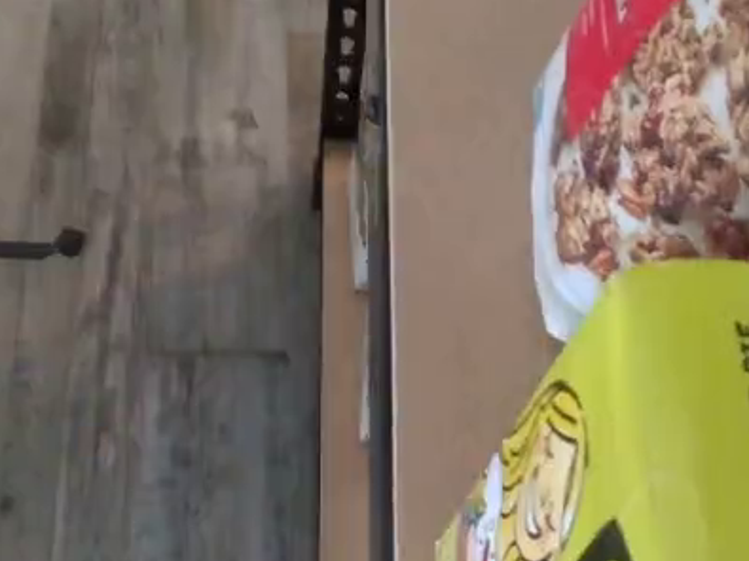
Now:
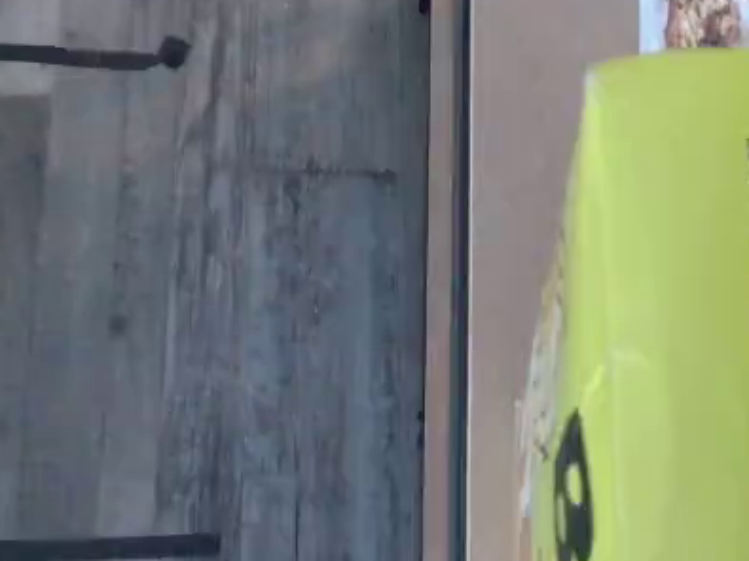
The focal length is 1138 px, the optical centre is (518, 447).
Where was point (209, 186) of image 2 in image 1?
[104, 367]
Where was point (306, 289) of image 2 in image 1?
[199, 463]
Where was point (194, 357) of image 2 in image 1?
[84, 533]
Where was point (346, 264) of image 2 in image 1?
[239, 440]
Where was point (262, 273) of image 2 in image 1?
[155, 450]
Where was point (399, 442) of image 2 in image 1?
out of view
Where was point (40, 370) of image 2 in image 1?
out of view
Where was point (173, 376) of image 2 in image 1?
[62, 552]
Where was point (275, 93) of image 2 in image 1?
[171, 281]
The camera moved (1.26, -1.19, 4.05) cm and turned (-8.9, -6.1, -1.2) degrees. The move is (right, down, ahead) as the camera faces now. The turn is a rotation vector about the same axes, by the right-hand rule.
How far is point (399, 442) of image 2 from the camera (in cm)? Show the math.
Same point in image 1: out of view, so can't triangulate
Depth by eye ≈ 102.5 cm
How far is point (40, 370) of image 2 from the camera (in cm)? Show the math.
Same point in image 1: out of view, so can't triangulate
Depth by eye ≈ 100.6 cm
